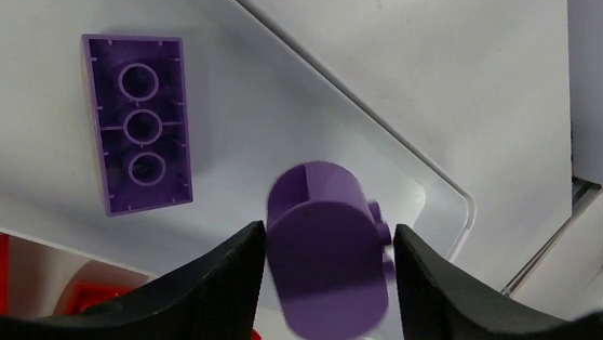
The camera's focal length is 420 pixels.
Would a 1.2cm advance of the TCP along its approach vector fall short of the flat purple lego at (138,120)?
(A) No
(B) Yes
B

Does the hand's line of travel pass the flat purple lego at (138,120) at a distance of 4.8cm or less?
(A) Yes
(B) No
B

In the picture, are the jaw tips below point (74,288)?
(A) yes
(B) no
B

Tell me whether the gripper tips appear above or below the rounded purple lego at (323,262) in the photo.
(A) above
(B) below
A

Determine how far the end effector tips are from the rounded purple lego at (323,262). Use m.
0.016m.

